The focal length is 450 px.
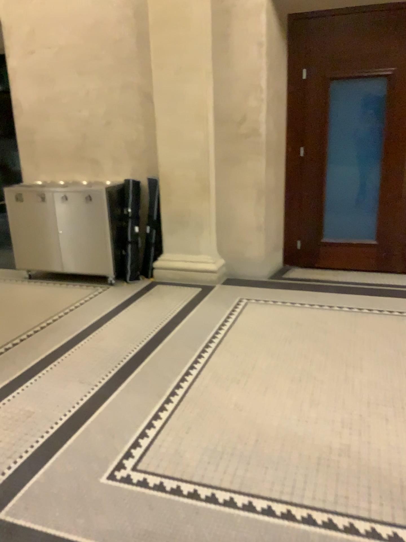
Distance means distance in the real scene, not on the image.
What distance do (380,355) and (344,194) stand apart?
218cm

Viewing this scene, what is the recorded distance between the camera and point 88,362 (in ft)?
10.1

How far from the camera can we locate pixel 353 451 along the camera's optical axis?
215cm

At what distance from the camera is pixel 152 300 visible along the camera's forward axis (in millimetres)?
4219

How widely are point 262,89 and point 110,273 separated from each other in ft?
7.84

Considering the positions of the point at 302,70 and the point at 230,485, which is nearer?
the point at 230,485

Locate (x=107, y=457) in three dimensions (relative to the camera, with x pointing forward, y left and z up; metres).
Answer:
(2.15, 0.45, -0.91)

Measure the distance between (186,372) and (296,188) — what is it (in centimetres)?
272

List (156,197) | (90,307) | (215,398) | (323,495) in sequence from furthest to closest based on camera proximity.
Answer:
(156,197)
(90,307)
(215,398)
(323,495)

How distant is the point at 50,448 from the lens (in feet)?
7.27

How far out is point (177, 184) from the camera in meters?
4.55

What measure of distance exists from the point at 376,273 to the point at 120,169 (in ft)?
9.72

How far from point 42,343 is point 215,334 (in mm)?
1310

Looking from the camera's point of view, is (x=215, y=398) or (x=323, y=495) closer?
(x=323, y=495)

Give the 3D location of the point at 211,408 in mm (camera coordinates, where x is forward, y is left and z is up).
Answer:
(2518, -52, -797)

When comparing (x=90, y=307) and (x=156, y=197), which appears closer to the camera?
(x=90, y=307)

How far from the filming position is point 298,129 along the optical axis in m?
4.72

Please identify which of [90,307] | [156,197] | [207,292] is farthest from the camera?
[156,197]

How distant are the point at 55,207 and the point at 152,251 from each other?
1096mm

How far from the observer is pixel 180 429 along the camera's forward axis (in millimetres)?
2342

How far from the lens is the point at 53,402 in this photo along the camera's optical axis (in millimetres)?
2611

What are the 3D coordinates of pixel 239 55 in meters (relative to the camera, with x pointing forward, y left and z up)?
(4.19, -0.34, 1.94)

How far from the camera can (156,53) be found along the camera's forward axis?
427 centimetres
